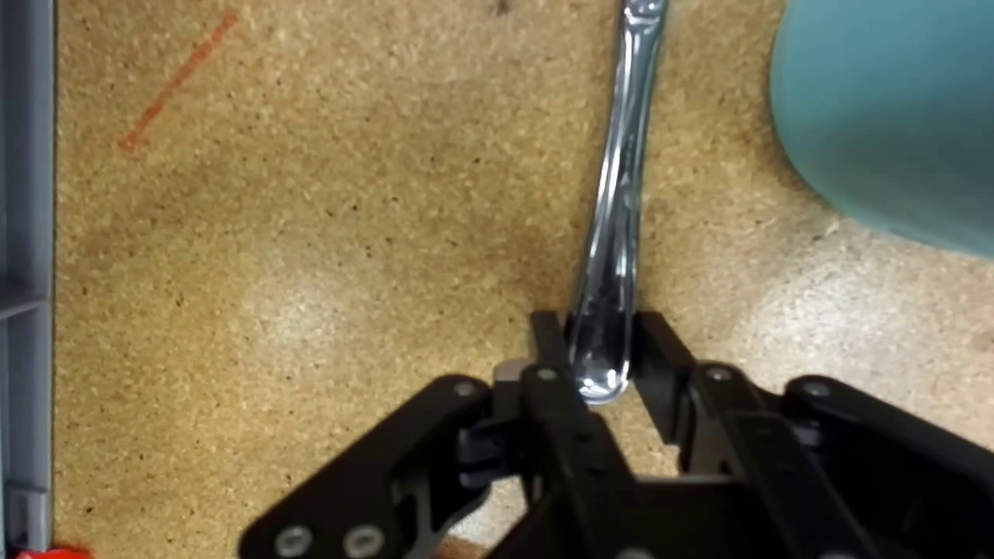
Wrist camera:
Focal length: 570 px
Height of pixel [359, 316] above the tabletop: 0 millimetres.
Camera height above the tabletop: 167 millimetres.
